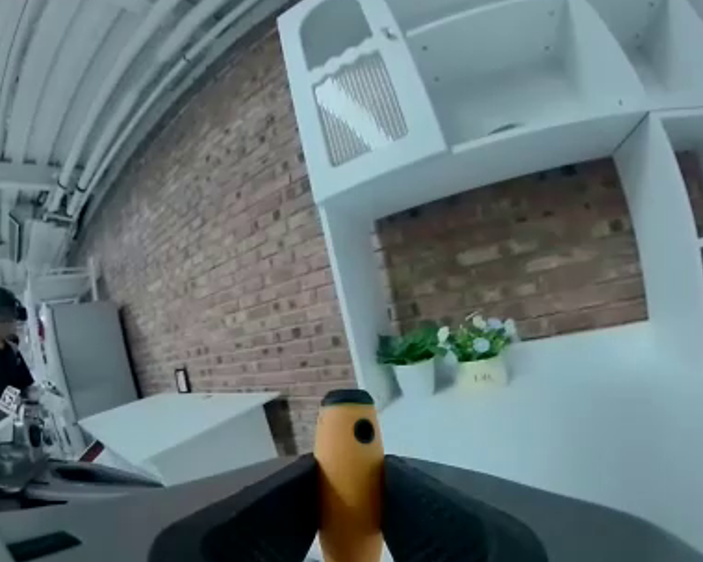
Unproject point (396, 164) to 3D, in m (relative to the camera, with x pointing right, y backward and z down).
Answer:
(0.086, -0.539, -0.231)

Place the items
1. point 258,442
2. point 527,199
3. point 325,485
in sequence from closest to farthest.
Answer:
point 325,485 → point 527,199 → point 258,442

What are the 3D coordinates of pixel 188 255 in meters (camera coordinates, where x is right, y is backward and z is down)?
(-0.865, -1.385, -0.157)

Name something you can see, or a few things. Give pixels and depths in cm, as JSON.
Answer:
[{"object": "screwdriver", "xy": [349, 503], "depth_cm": 8.1}]

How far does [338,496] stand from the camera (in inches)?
3.25

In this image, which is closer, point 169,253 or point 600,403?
point 600,403

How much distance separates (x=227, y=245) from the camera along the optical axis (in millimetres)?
1233

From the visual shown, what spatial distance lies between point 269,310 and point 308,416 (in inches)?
18.28

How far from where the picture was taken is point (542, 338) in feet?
2.222

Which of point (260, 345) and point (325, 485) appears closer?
point (325, 485)

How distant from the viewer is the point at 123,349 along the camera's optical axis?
177.5 cm

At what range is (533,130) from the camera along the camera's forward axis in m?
0.437

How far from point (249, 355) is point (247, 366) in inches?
2.26

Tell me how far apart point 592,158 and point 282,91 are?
3.710 feet

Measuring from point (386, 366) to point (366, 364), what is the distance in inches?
4.69

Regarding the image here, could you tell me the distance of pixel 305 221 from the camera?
1.034 meters

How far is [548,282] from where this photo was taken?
676mm

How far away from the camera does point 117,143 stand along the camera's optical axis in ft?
5.042
